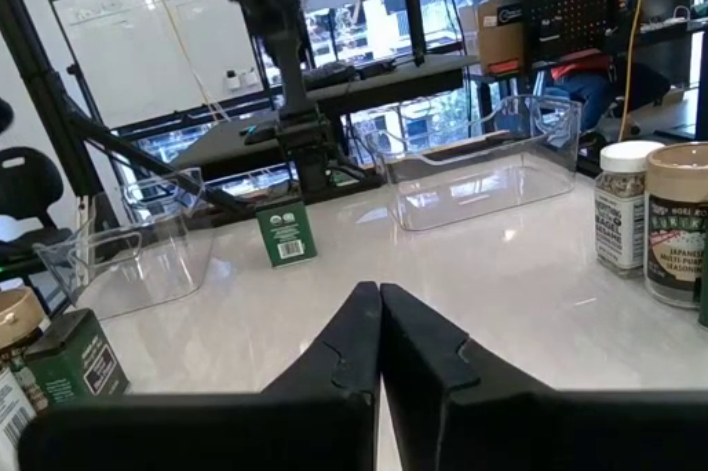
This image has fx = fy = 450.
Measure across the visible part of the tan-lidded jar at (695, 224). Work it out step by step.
Physical size ≈ 11.8 cm
Endpoints: (690, 307), (701, 142)
Size in pixels = √((701 - 690)² + (307 - 142)²) = 165 px
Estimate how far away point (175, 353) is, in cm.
42.0
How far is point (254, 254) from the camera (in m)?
0.602
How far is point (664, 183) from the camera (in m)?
0.302
